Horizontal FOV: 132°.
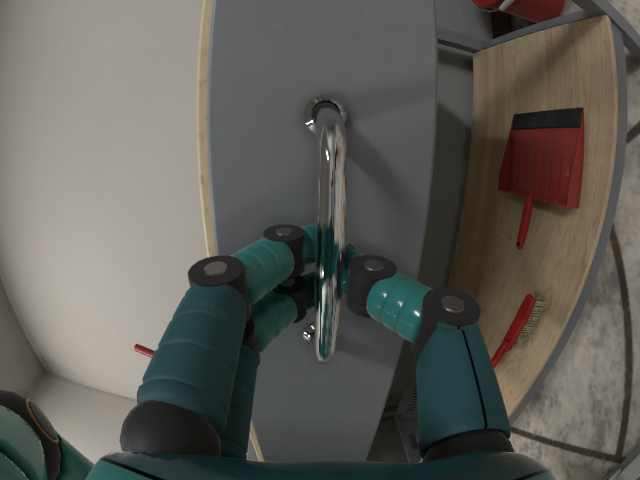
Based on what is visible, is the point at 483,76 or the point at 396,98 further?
the point at 483,76

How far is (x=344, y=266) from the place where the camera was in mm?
108

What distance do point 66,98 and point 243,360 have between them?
1.302m

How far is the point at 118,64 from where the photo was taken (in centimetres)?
67.0

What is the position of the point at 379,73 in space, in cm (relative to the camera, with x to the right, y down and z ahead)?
(2.9, -8.2, 11.8)

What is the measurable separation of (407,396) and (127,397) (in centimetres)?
163.7

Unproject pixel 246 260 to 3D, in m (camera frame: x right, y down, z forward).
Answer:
(-0.023, 0.006, 0.084)

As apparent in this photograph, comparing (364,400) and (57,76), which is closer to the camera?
(364,400)

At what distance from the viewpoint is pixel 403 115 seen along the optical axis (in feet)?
0.414

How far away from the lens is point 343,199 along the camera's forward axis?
0.320 ft

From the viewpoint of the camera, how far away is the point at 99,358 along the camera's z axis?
3.726 feet

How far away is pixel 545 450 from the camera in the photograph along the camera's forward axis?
528 mm

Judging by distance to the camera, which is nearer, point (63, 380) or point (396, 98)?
point (396, 98)

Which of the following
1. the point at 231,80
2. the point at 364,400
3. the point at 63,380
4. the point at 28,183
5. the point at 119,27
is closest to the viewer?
the point at 231,80

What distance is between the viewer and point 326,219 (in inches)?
3.85

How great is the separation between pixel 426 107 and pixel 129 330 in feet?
4.727

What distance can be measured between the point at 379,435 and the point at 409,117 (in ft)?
5.176

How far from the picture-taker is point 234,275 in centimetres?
7.5

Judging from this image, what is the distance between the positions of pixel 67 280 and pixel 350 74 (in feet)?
5.012

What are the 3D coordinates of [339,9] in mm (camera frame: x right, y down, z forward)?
(10, -114, 104)

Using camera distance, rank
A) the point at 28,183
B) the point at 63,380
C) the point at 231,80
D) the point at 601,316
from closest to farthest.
the point at 231,80 < the point at 601,316 < the point at 28,183 < the point at 63,380

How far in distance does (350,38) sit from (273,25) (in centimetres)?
3.8

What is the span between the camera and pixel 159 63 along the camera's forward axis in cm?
69.6
